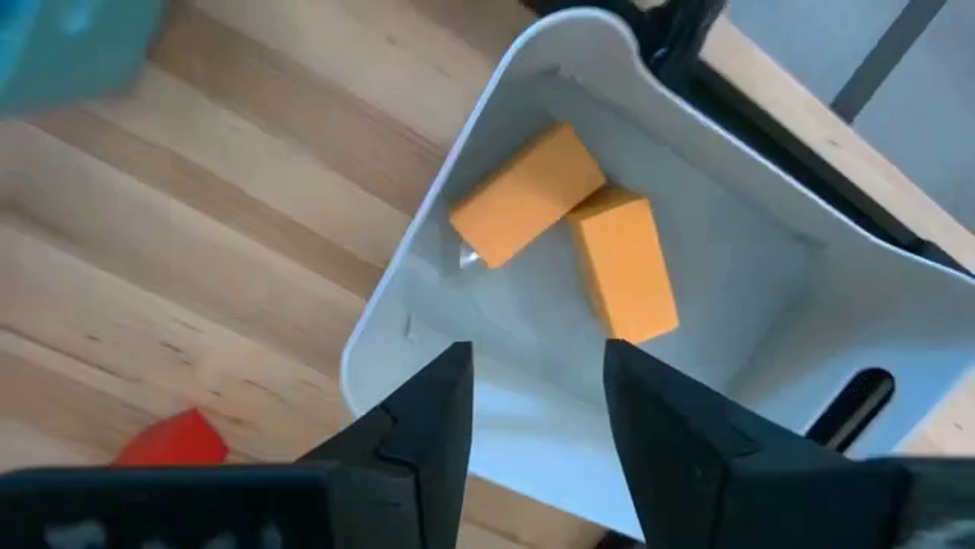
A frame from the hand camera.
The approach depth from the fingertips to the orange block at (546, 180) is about 10.8 cm.
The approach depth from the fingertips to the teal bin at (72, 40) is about 5.2 cm.
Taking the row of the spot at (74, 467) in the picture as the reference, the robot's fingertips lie above it.
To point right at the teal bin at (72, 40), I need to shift 12.7 cm left and 6.9 cm up.
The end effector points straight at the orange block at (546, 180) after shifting 1.0 cm right and 2.1 cm up.
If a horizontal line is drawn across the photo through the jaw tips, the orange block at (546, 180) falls above it.
